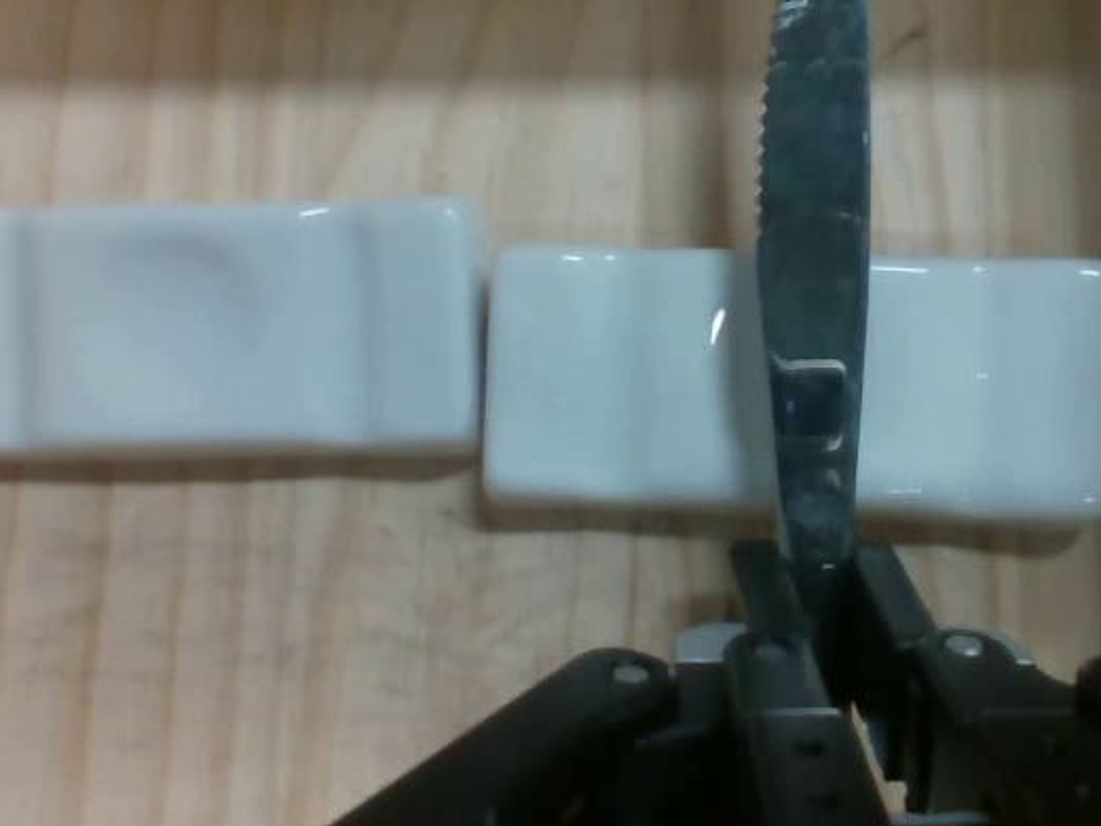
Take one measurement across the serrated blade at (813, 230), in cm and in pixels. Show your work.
True size ≈ 1.5 cm
Edges: (762, 229), (870, 233)
Size in pixels = sqrt((870 - 762)^2 + (233 - 229)^2) = 108 px
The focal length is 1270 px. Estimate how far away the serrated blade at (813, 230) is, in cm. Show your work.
Distance from the camera = focal length * true size / size in pixels = 1270 * 1.5 / 108 = 17.6 cm
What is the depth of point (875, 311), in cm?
21.9
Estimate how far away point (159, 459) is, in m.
0.23
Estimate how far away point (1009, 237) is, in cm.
24.0
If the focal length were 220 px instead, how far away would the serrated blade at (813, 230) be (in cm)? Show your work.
Distance from the camera = focal length * true size / size in pixels = 220 * 1.5 / 108 = 3.1 cm
